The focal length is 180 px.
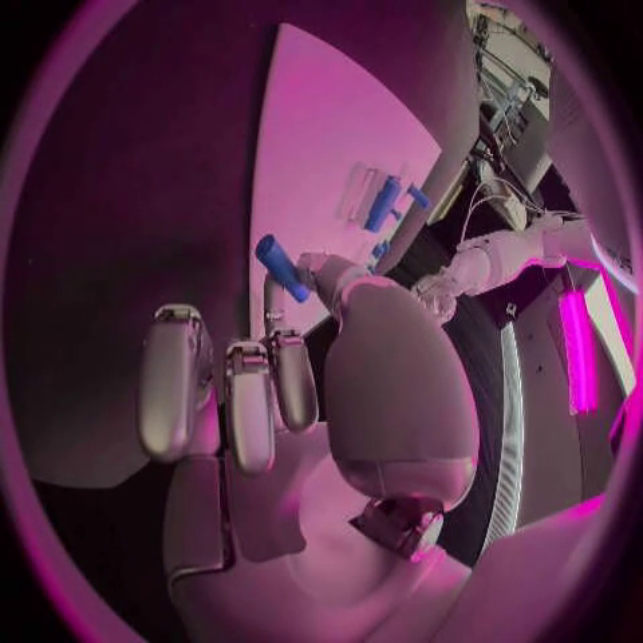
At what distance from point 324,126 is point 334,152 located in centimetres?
2.5

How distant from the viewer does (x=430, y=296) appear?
1.258 ft

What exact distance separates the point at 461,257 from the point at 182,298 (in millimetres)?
508

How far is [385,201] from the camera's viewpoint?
0.622 ft

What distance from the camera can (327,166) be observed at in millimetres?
135

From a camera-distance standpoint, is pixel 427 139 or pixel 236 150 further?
pixel 427 139

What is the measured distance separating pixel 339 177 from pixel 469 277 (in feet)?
1.20

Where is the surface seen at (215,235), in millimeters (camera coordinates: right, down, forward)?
(-74, -49, 111)

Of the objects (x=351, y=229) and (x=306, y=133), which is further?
(x=351, y=229)

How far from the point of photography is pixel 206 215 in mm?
96

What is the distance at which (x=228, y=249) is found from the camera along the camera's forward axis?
129 millimetres

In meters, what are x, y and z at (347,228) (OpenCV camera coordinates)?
(0.040, -0.099, 0.229)

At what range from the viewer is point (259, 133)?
8.2cm

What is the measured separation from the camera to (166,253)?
0.294 ft

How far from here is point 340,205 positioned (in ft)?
0.61

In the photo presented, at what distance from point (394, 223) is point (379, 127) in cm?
23.9

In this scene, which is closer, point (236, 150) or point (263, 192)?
point (236, 150)

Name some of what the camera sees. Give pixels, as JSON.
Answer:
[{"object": "small blue peg", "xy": [279, 267]}]
